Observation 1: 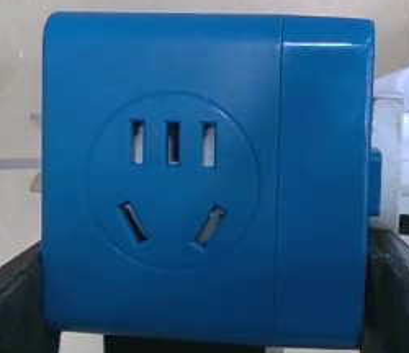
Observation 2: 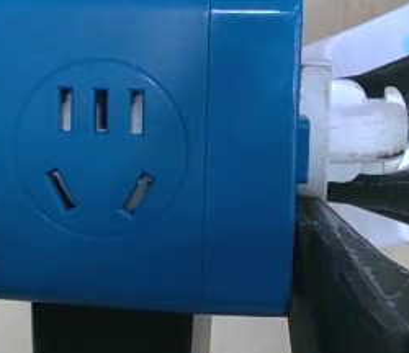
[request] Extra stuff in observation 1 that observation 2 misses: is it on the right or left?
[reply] Left
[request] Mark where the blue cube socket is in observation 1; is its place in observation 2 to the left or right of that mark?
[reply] Left
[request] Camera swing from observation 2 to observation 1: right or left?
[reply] Left
